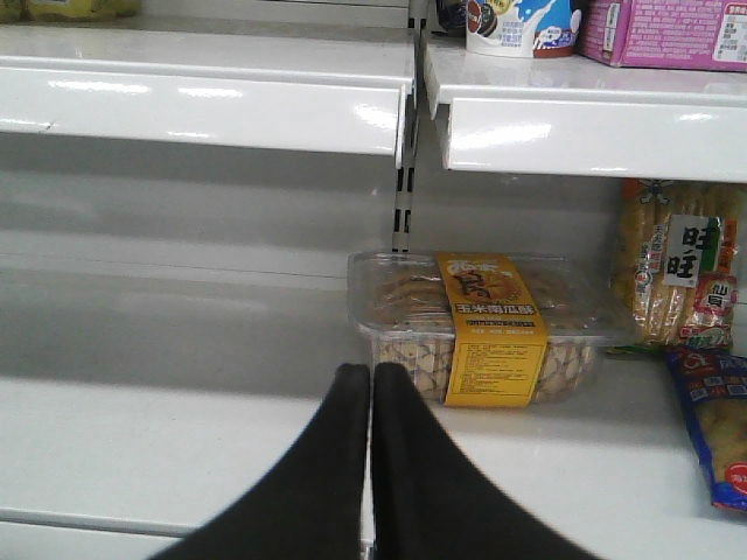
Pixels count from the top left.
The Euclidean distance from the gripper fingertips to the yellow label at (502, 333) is 35.0 centimetres.
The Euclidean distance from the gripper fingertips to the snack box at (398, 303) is 37.9 centimetres.
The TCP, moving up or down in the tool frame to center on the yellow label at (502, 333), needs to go 14.6 centimetres down.
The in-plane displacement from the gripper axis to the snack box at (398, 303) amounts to 2.7 centimetres right and 14.4 centimetres down.
